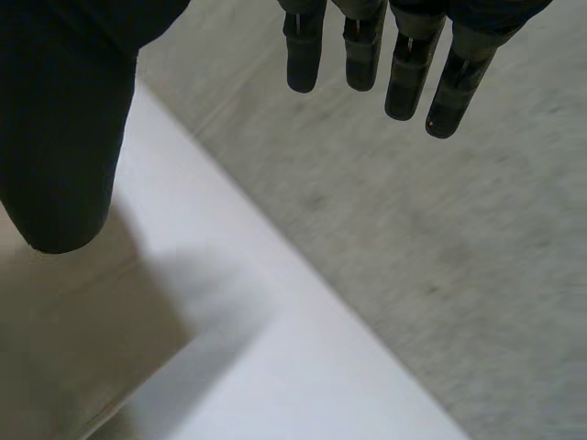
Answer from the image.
whats closer to the camera the spot at [514, 220] or the spot at [133, 170] the spot at [133, 170]
whether the spot at [569, 342] is farther from the viewer than the spot at [230, 42]
(Y/N) N
I'd like the distance from the camera to the spot at [456, 256]. Roughly is fine. Say it as you would aloud. four hundred eighty-four millimetres
